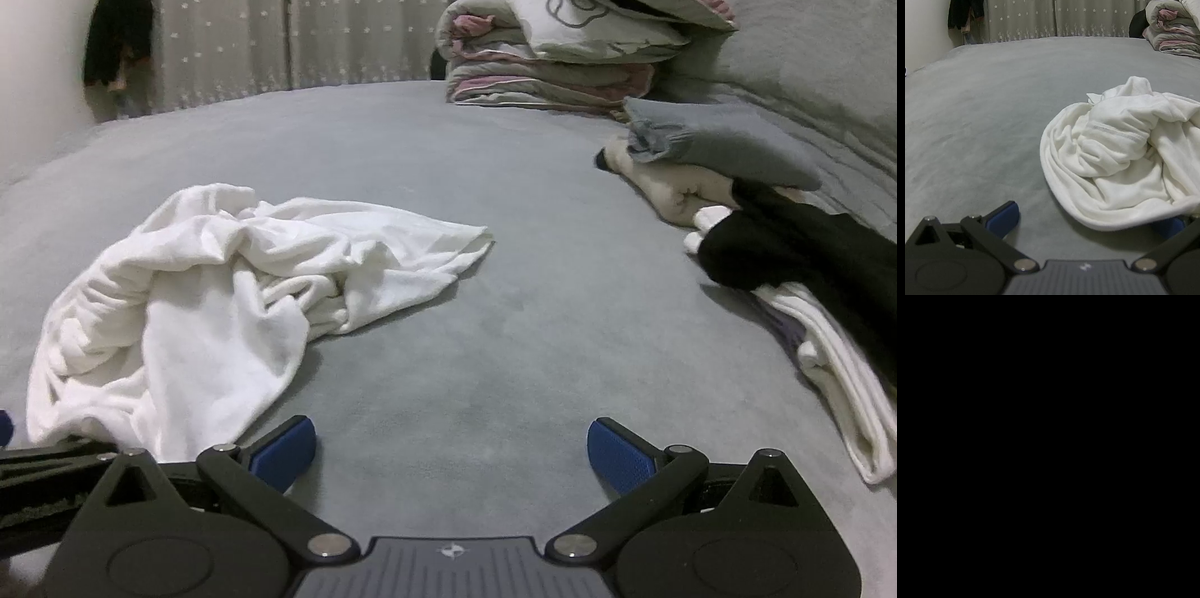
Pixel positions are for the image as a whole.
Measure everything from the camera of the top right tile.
Q: What's the straight distance from the spot at (1076, 4) over to the crumpled white garment @ (1138, 153)?
A) 166.2 in B) 94.8 in
A: B) 94.8 in
Q: Depth to the spot at (978, 240), please.
A) 6.1 in B) 2.9 in
A: B) 2.9 in
Q: Of the crumpled white garment @ (1138, 153) and the grey bed cover @ (957, 131), which is a longer way from the camera?
A) the crumpled white garment B) the grey bed cover
A: B) the grey bed cover
Q: What's the distance to the spot at (1122, 0) from the camera position?
A) 68.9 in B) 137.3 in C) 273.7 in D) 545.2 in
A: A) 68.9 in
Q: What's the spatial distance between the spot at (978, 240) and the grey bed cover @ (957, 131)?
A) 8.7 in B) 5.0 in C) 15.2 in
A: A) 8.7 in
Q: What is the distance between the camera and the spot at (1010, 11)?
A) 80.4 in B) 41.5 in C) 21.4 in D) 11.0 in
A: A) 80.4 in
